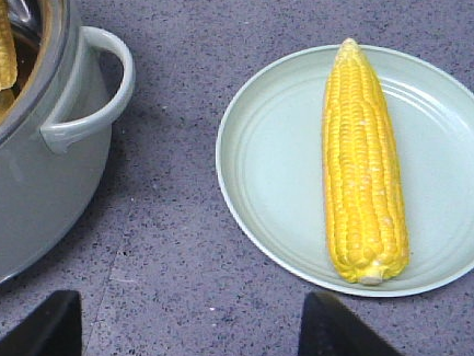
Operator: Relative to the camera, what is the 3D location of the corn? Give three values in cm along the axes x right, y down, z forward.
Robot: (10.0, 1.7, 32.1)
